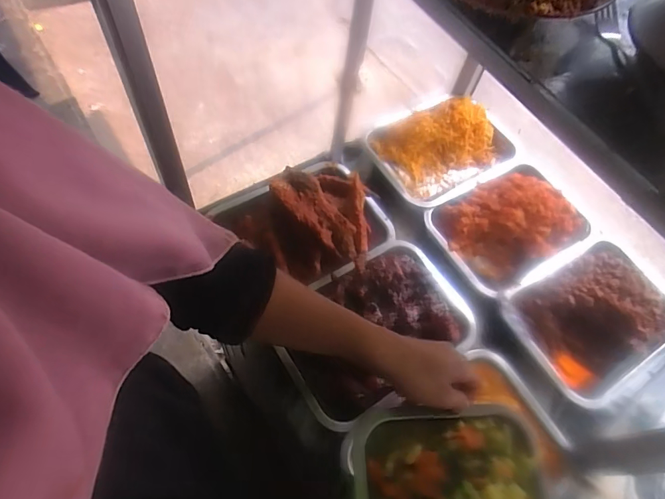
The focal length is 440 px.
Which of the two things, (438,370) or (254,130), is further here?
(254,130)

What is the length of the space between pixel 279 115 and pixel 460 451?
174.3 cm

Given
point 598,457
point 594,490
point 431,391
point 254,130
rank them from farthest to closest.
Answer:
point 254,130, point 594,490, point 598,457, point 431,391

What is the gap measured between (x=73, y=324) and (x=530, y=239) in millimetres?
636

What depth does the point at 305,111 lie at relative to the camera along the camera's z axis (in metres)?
1.911

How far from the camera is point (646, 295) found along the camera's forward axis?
591 millimetres

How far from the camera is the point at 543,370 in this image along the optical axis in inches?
23.32

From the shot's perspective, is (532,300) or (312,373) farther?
(532,300)

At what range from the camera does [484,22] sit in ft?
1.289

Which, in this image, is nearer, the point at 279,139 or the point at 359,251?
the point at 359,251

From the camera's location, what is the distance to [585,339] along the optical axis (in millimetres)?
611

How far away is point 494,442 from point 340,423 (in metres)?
0.177

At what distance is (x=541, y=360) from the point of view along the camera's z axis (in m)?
0.592

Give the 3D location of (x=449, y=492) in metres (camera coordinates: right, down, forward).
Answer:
(0.100, 0.207, 0.373)

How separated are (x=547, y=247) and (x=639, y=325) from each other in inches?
6.31

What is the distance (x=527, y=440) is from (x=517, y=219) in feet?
1.091

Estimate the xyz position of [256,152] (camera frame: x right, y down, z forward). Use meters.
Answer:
(-0.321, -0.408, 1.850)

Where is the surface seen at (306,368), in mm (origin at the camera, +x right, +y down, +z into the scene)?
(-32, 149, 548)

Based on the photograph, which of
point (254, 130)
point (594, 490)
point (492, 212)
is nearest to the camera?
point (594, 490)

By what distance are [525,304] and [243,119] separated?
161.5 centimetres

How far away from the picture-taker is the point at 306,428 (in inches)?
21.49

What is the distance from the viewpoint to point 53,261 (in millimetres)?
205

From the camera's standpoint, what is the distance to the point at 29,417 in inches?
5.92
